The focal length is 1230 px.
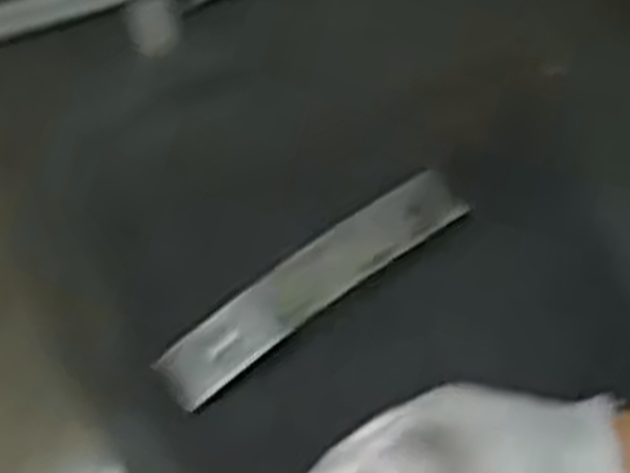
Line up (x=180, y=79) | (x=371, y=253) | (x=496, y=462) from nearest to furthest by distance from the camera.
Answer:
1. (x=496, y=462)
2. (x=371, y=253)
3. (x=180, y=79)

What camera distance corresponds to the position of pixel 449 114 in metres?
0.570

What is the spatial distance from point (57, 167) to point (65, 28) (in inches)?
2.65

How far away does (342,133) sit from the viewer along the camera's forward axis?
1.828 ft

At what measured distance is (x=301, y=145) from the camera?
0.552m

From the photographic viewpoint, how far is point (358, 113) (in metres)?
0.563

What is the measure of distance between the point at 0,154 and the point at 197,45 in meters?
0.101

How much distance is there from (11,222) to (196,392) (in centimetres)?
12.5

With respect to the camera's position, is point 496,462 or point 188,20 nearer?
point 496,462

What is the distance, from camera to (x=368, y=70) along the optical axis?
0.570 m

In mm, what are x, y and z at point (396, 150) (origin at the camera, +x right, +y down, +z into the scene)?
(37, -39, 561)

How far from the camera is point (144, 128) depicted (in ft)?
1.785

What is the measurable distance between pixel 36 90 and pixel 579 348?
0.878 feet

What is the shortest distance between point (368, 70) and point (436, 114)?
0.038m

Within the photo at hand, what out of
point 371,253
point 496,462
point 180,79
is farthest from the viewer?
point 180,79

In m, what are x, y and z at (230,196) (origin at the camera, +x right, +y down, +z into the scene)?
(-0.037, -0.018, 0.544)

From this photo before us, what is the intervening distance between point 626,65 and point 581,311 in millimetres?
121

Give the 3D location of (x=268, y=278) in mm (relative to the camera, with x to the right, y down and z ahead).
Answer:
(-19, 17, 497)

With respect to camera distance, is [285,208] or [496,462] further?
[285,208]

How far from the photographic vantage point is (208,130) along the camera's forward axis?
546 millimetres

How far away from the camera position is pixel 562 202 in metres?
0.541

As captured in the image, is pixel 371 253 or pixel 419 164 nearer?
pixel 371 253

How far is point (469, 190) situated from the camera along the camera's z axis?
53.4 centimetres
